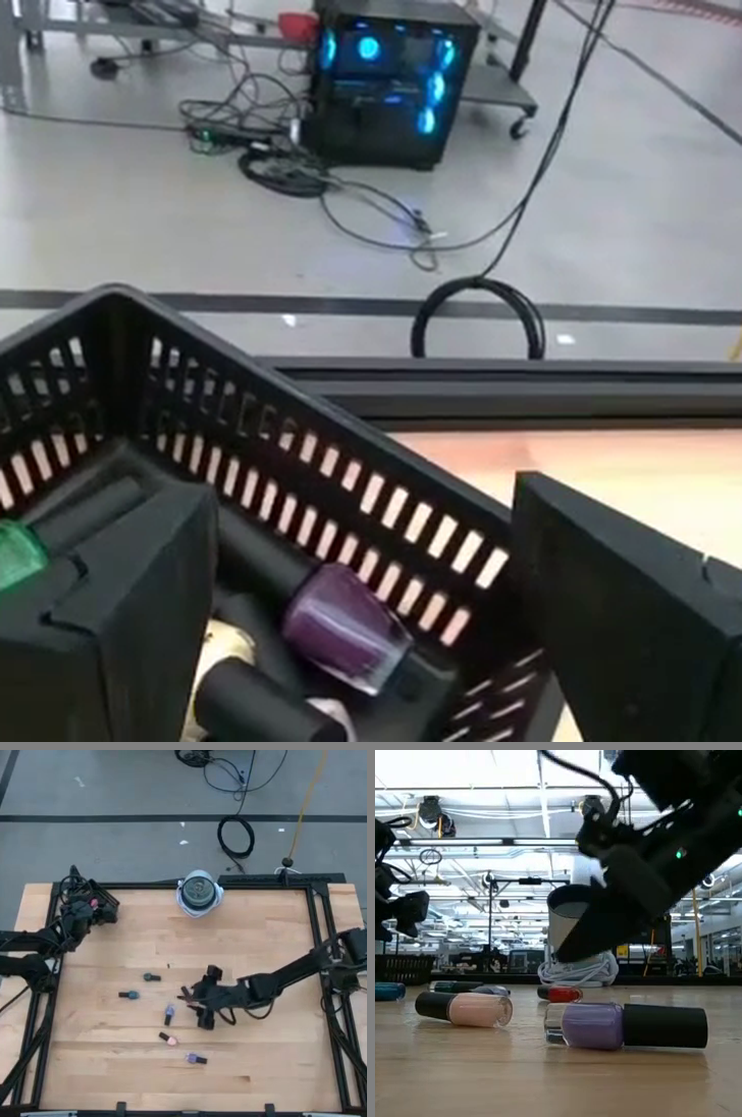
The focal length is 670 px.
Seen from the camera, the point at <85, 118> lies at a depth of 7 ft.
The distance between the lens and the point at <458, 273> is 6 ft.
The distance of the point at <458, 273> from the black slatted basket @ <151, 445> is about 6 ft.
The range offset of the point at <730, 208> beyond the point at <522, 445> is 8 ft.
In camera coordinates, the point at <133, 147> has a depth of 7 ft.
